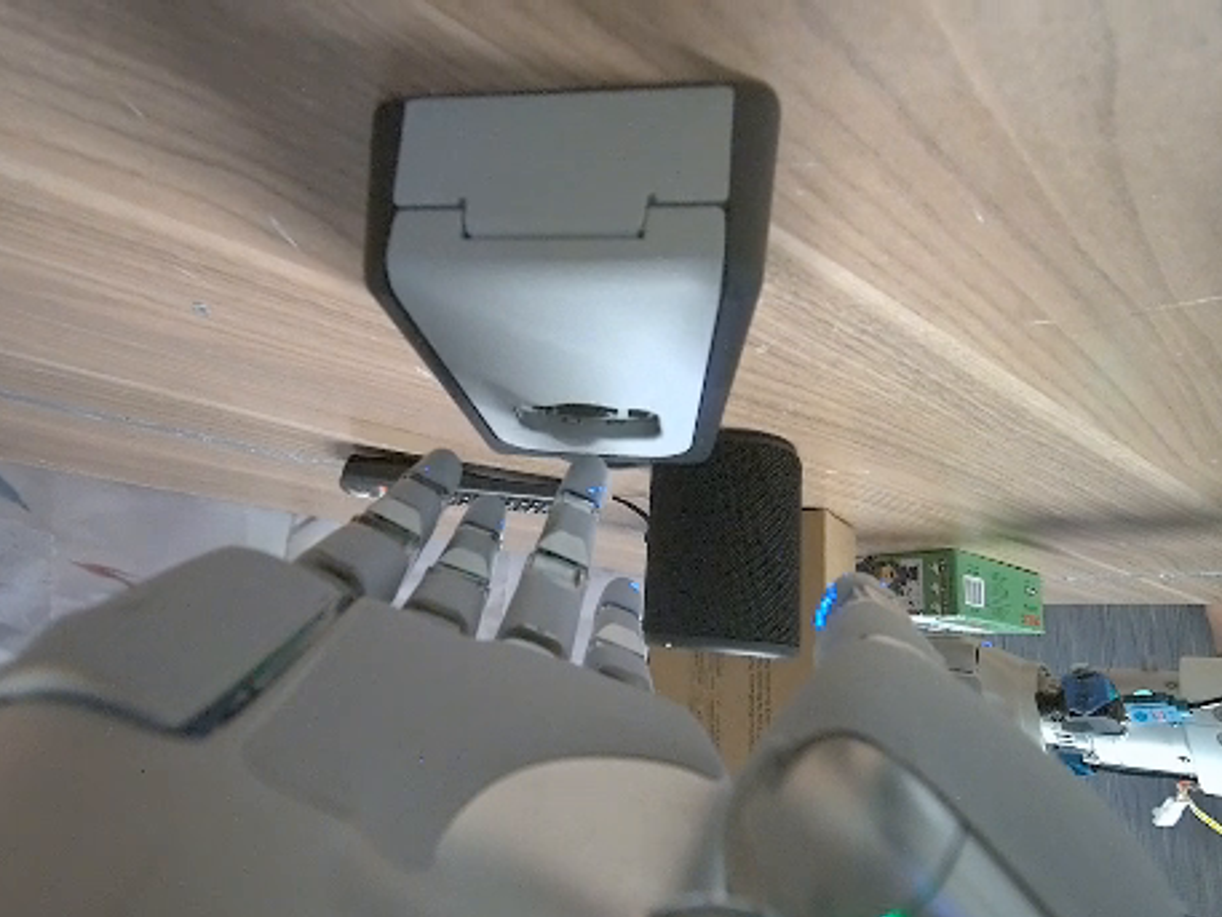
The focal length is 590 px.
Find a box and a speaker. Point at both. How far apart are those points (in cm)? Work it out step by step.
Box: pixel (966, 592), depth ≈ 52.0 cm
Speaker: pixel (728, 498), depth ≈ 29.3 cm
Gap across the image ≈ 28.1 cm
Depth gap = 52.0 - 29.3 = 22.7 cm
Straight-line distance = sqrt(gap across the image^2 + depth gap^2) = sqrt(28.1^2 + 22.7^2) = 36.1 cm
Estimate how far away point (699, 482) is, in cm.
30.0
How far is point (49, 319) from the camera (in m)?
0.252
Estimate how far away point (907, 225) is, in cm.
15.2
